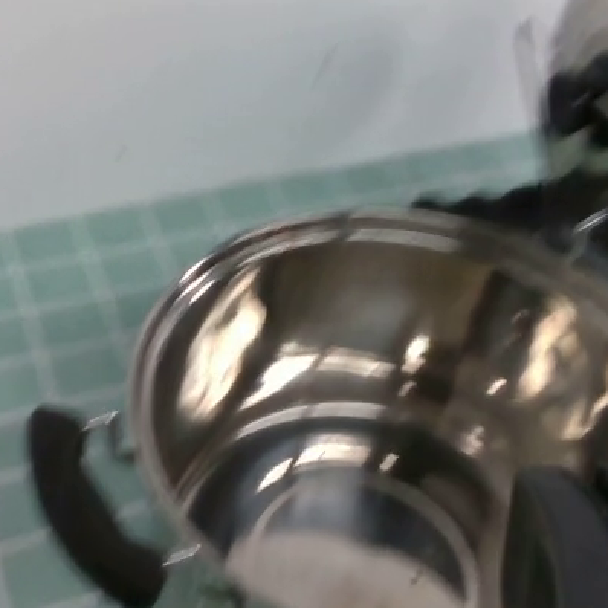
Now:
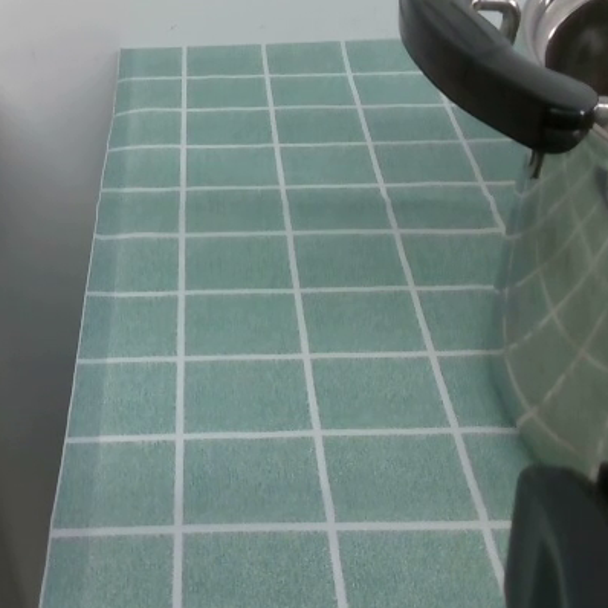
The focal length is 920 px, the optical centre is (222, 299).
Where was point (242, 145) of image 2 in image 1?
out of view
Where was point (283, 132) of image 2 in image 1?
out of view
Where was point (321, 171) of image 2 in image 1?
[5, 395]
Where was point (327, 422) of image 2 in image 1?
out of view
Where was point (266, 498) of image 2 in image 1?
out of view
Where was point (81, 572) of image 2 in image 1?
out of view
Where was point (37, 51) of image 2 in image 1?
out of view
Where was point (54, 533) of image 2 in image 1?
out of view
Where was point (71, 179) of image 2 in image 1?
out of view
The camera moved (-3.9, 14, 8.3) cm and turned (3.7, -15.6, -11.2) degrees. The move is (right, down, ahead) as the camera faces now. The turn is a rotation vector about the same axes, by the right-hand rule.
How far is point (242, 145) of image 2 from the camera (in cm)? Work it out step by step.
Match in image 1: out of view, so can't triangulate
Estimated depth ≈ 47.1 cm
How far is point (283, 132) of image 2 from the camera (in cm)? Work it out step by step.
Match in image 1: out of view, so can't triangulate
Estimated depth ≈ 48.1 cm
